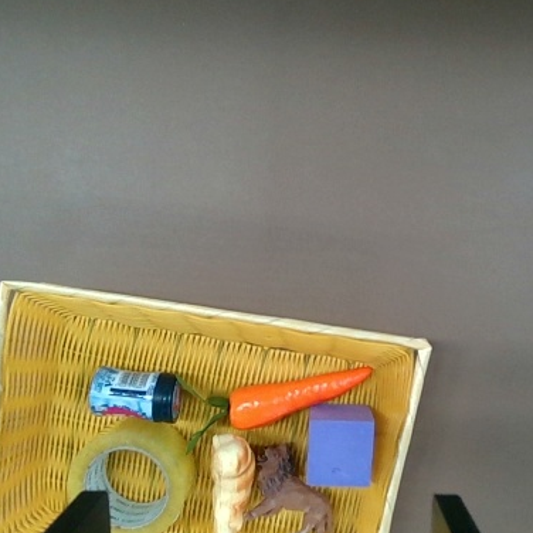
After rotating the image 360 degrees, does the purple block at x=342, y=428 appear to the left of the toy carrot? No.
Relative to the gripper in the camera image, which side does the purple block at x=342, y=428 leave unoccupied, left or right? Left.
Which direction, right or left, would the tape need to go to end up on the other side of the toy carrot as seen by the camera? Right.
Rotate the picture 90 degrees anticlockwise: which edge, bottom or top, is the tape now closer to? Bottom.
